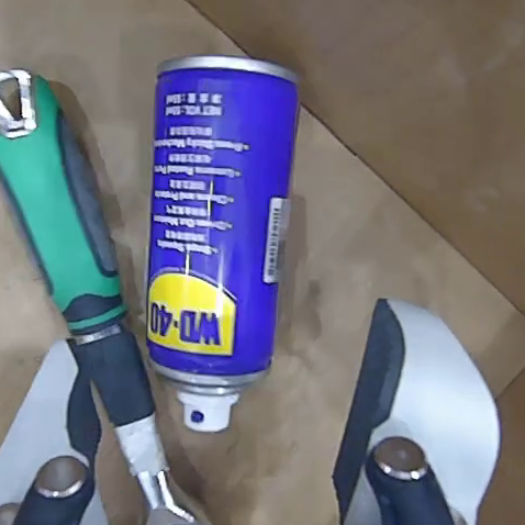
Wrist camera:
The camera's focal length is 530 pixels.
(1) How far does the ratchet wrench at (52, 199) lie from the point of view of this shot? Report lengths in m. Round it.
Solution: 0.17 m
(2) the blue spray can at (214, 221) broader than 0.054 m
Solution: no
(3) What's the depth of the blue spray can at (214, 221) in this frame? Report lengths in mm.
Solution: 151 mm
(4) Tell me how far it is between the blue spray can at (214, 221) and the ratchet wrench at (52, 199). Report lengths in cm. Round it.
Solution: 5 cm
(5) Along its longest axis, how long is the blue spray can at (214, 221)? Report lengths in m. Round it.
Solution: 0.11 m
